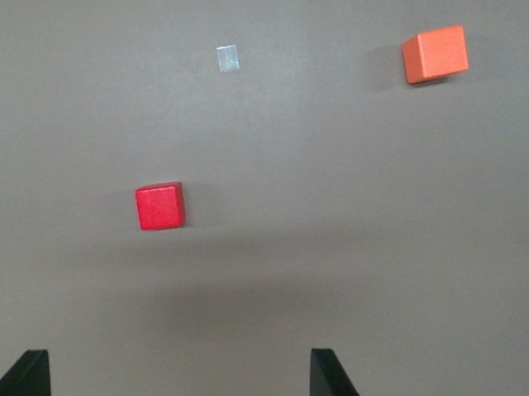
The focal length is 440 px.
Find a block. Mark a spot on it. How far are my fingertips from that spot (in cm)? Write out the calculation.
Where the fingertips would meet: pixel (181, 359), depth: about 16.4 cm
Block: pixel (434, 54), depth: about 49.4 cm
Ahead = object depth - fingertip depth = 49.4 - 16.4 = 33.0 cm
Right of the fingertips: about 26.5 cm
Down from the fingertips: about -21.9 cm
Distance = sqrt(ahead^2 + right^2 + down^2) = sqrt(33.0^2 + 26.5^2 + (-21.9)^2) = 47.7 cm
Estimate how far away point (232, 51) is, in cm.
54.2
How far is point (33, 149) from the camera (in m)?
0.569
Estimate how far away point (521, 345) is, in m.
0.553
